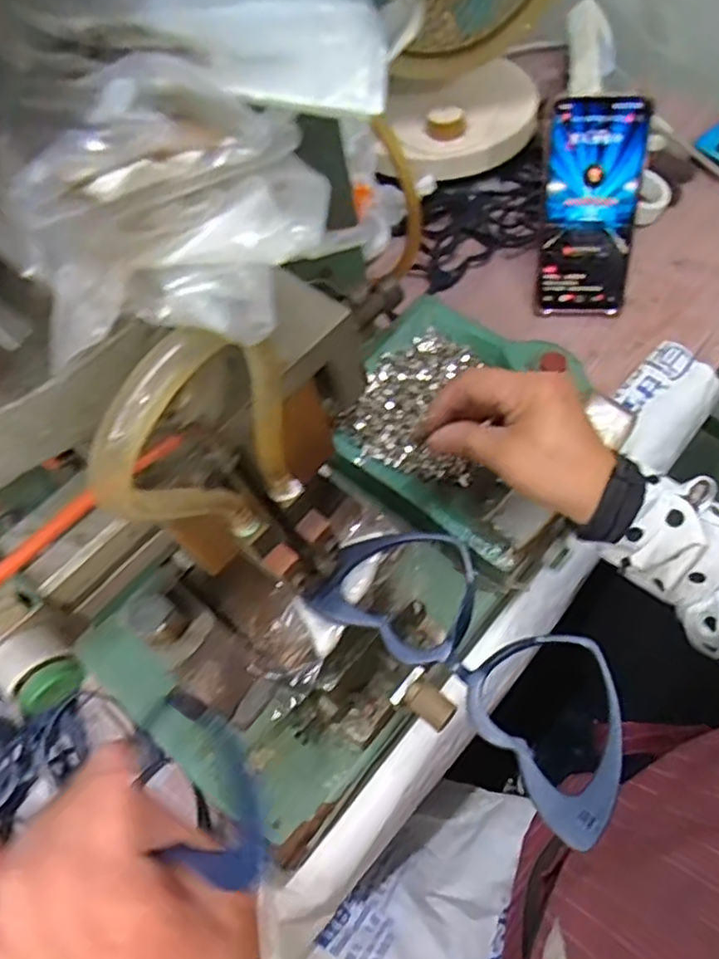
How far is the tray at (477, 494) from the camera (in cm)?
46.4
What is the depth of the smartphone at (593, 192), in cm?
54.0
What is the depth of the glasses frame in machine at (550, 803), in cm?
26.2
